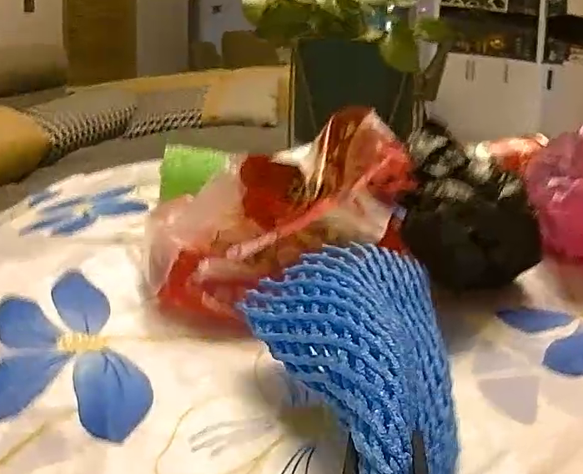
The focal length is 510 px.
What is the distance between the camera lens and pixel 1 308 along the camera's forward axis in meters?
0.219

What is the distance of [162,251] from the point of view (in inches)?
9.32

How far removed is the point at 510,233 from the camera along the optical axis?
0.720 feet

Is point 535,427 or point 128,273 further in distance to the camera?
point 128,273

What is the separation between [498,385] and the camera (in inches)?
6.95

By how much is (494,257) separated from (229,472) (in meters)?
0.150

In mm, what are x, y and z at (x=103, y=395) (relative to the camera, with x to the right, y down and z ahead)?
(-73, 56, 176)

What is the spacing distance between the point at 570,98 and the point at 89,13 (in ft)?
13.124

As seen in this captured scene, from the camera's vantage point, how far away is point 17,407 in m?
0.164

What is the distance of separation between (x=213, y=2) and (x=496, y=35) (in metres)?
2.849

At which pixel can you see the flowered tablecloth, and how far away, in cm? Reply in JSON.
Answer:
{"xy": [0, 394], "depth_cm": 16.8}

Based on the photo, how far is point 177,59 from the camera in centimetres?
419.1

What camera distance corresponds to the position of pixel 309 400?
0.583 feet

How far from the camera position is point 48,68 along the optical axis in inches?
83.95

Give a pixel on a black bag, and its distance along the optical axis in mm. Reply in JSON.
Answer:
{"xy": [471, 227], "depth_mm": 213}

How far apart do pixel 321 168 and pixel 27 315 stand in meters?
0.162

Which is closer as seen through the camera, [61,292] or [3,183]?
[61,292]

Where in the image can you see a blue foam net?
(367, 327)

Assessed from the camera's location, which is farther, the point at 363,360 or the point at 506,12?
the point at 506,12

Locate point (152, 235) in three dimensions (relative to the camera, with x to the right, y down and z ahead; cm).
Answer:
(-7.0, -0.2, 25.1)
